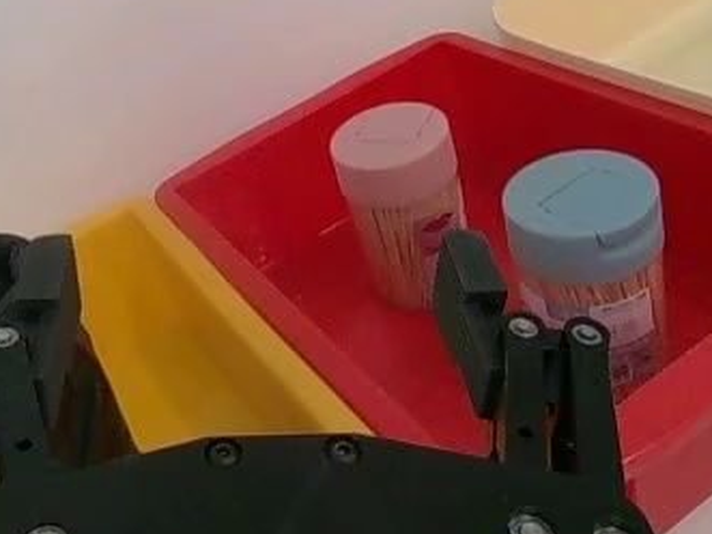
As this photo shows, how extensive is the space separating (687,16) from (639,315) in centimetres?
33.5

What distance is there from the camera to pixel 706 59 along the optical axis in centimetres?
54.9

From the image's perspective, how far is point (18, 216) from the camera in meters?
0.43

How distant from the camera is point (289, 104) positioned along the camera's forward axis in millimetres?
496

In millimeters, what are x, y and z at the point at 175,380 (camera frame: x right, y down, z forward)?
(-85, 53, 397)

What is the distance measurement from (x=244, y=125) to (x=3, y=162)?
13.8 centimetres

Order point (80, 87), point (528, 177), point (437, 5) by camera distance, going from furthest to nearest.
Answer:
point (437, 5), point (80, 87), point (528, 177)

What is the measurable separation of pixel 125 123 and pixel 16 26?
79mm

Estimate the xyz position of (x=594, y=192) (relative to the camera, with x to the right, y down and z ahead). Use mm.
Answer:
(83, -27, 308)

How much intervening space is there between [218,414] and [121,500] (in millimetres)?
271

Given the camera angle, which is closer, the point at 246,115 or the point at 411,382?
the point at 411,382

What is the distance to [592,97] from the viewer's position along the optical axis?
1.294 feet

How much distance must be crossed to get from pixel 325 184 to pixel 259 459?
357 millimetres

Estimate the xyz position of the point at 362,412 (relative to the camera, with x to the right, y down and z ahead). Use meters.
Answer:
(0.001, 0.045, 0.271)

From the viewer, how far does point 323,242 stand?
0.47 m

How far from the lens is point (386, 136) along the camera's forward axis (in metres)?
0.37

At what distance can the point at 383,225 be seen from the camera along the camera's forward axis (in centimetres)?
38.2

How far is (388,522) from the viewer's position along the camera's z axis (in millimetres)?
111

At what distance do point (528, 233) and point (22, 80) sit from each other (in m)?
0.26

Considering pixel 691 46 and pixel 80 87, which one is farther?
pixel 691 46

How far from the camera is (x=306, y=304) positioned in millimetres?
429

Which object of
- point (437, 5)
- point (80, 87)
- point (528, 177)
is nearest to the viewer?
point (528, 177)
